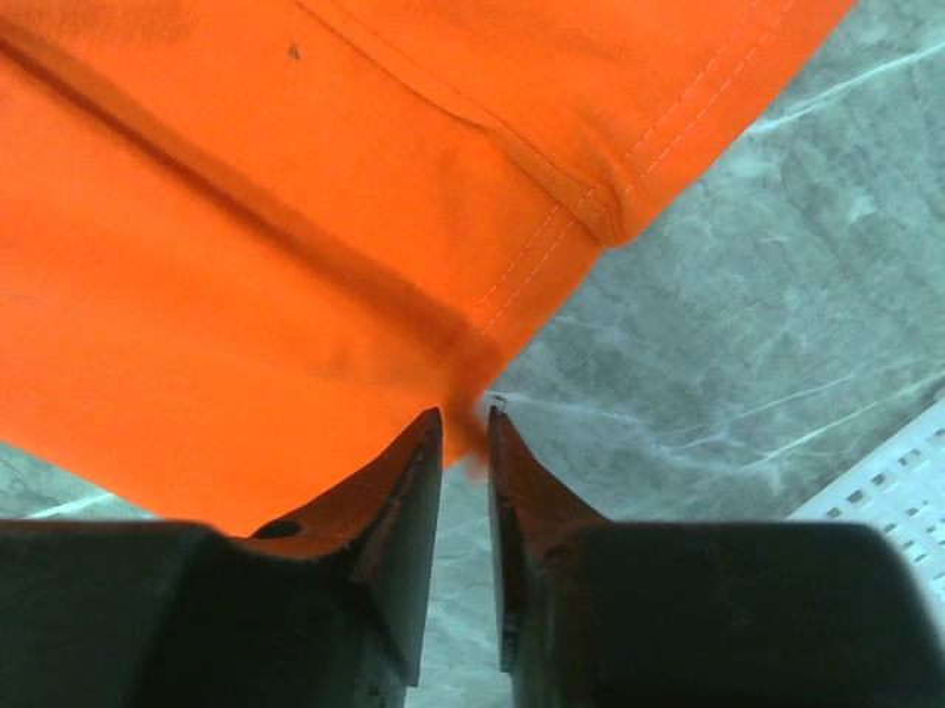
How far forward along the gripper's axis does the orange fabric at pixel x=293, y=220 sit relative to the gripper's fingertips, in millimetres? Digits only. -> 35
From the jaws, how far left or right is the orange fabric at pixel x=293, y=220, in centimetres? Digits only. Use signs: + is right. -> -4.2
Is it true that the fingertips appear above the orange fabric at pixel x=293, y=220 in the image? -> no
